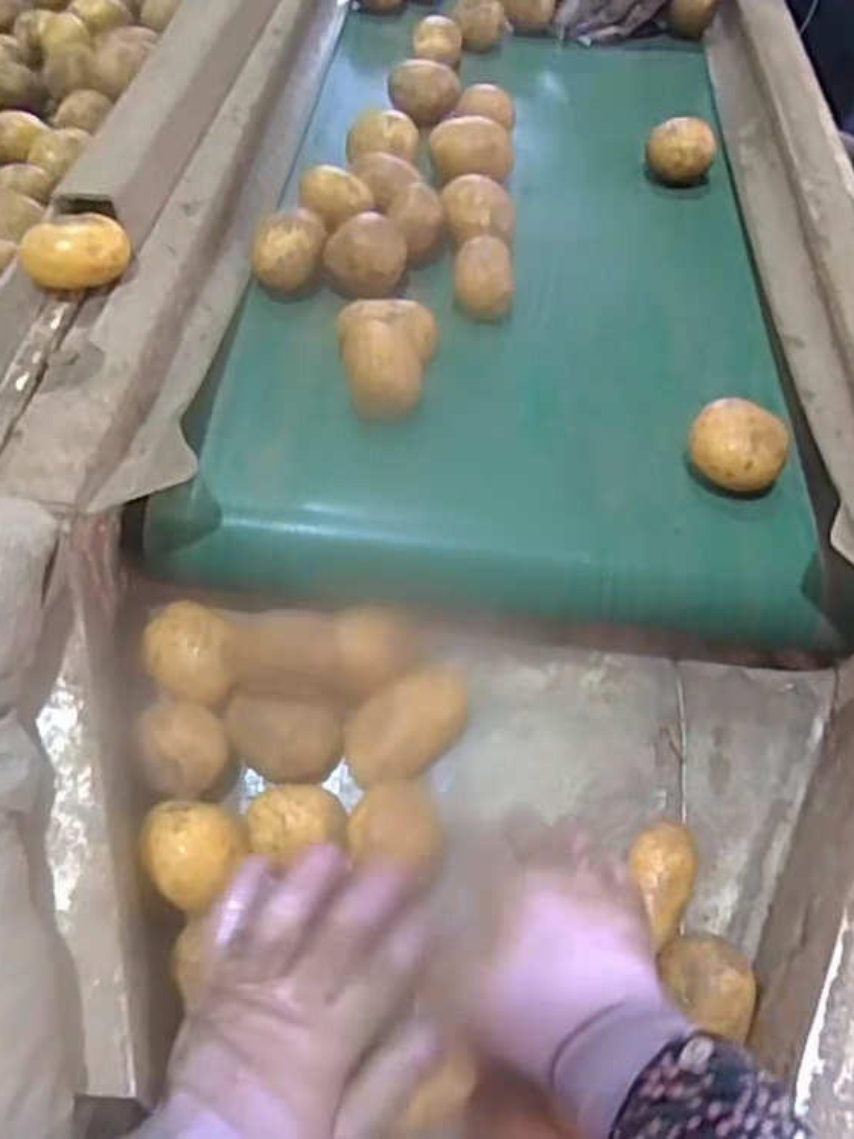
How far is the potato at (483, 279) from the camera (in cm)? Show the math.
Endpoints: (483, 235), (483, 322)
Physical size ≈ 5.9 cm
Apparent size = 322 - 235 = 87 px
Focal length ≈ 900 px
Distance from the camera = focal length · physical size / apparent size = 900 · 5.9 / 87 = 61.0 cm
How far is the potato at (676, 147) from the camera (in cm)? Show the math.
Endpoints: (644, 152), (717, 152)
Physical size ≈ 6.0 cm
Apparent size = 717 - 644 = 73 px
Distance from the camera = focal length · physical size / apparent size = 900 · 6.0 / 73 = 74.0 cm
